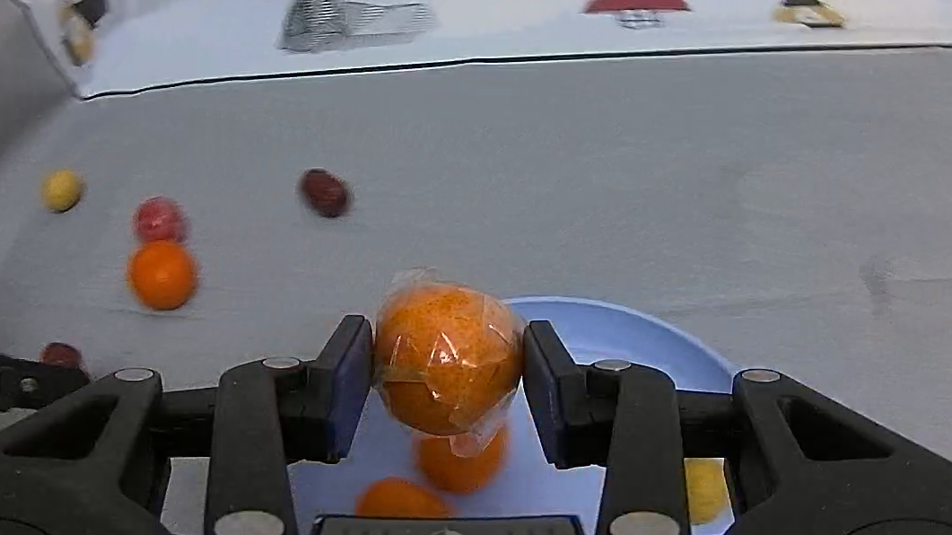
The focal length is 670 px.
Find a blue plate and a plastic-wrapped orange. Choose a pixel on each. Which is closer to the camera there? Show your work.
Blue plate: pixel (597, 329), depth ≈ 27.6 cm
Plastic-wrapped orange: pixel (447, 342), depth ≈ 13.3 cm
Comparison: 13.3 < 27.6
Answer: plastic-wrapped orange
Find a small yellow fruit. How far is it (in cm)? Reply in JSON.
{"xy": [63, 188], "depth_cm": 38.7}
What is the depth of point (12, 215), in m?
0.397
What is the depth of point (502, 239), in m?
0.341
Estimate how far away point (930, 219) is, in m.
0.302
